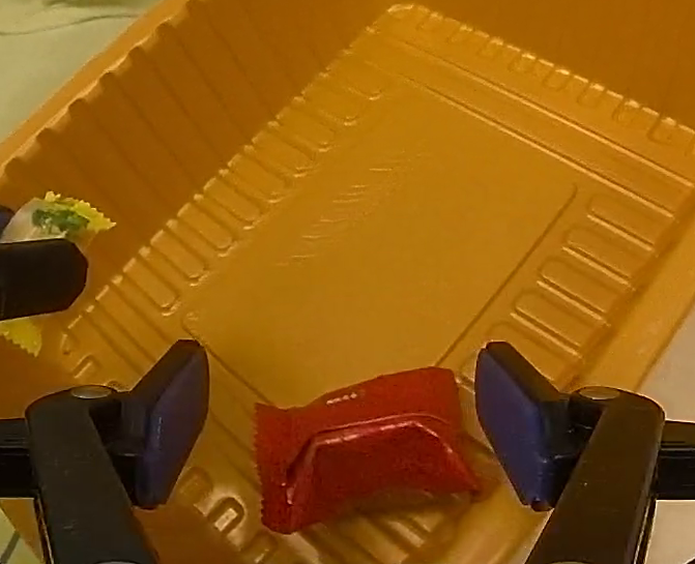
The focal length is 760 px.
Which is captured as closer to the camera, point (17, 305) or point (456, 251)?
point (17, 305)

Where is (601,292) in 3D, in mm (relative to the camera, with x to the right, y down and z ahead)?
(84, 5, 247)

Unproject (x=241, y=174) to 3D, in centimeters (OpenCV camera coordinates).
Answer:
(-4.2, -4.3, 30.7)

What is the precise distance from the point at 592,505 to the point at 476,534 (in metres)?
0.090

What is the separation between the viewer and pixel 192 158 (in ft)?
0.979

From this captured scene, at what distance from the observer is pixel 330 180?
29.5 cm

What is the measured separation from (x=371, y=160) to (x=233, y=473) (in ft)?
0.421

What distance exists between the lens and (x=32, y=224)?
0.199m

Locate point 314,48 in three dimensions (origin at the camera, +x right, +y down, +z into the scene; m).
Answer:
(-0.014, -0.098, 0.315)

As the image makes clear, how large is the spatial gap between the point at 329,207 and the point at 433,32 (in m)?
0.095

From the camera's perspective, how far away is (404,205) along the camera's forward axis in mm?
283

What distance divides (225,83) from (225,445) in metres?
0.139

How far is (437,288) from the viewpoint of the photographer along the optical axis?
0.263 metres

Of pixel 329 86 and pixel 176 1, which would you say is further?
pixel 329 86

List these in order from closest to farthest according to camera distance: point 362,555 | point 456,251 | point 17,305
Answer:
point 17,305
point 362,555
point 456,251

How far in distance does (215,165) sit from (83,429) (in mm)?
230

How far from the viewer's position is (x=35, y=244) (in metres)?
0.187

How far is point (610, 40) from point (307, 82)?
12.7 cm

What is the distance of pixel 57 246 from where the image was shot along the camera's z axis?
0.626 feet

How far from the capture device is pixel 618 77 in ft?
0.907

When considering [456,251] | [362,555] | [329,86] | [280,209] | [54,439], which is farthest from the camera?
[329,86]

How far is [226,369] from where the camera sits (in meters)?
0.266

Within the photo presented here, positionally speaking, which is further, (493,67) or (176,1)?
(493,67)
